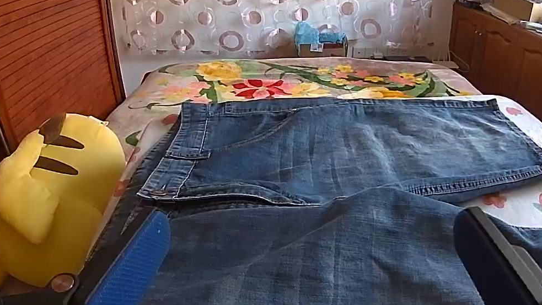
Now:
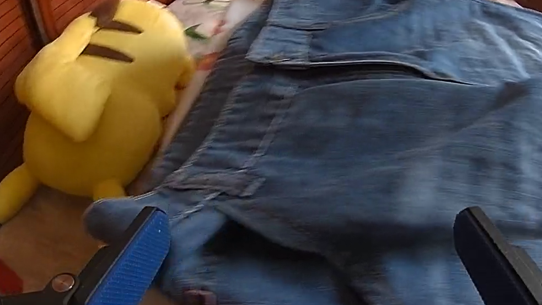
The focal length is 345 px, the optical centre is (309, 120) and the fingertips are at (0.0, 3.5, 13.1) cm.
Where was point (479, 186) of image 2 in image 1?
[280, 293]
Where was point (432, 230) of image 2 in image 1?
out of view
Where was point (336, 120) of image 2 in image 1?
[189, 244]
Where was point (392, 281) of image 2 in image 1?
out of view
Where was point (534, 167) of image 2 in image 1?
[340, 275]
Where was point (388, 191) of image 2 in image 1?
[205, 298]
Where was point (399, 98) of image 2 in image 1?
[236, 225]
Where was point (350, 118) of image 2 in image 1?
[199, 242]
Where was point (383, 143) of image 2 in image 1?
[219, 260]
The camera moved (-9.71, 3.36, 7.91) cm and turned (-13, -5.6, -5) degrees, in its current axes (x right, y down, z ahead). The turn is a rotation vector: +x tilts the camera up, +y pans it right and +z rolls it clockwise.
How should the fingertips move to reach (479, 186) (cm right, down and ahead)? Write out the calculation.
In image 1: (280, 293)
Lens distortion: too large to triangulate
Depth by eye ~ 16.7 cm
Right of the camera ~ 9.2 cm
Down from the camera ~ 3.6 cm
From the fingertips = (right, down, depth) - fingertips = (9.2, 3.6, 16.7) - (0.0, 3.5, 13.1) = (9.2, 0.1, 3.6) cm
Between the fingers? no
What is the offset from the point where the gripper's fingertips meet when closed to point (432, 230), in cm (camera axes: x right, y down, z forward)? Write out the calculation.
In image 1: out of view, so can't triangulate
Depth by eye ~ 15.4 cm
Right of the camera ~ 6.0 cm
Down from the camera ~ 5.4 cm
From the fingertips = (right, down, depth) - fingertips = (6.0, 5.4, 15.4) - (0.0, 3.5, 13.1) = (6.0, 1.9, 2.3) cm
Between the fingers? no
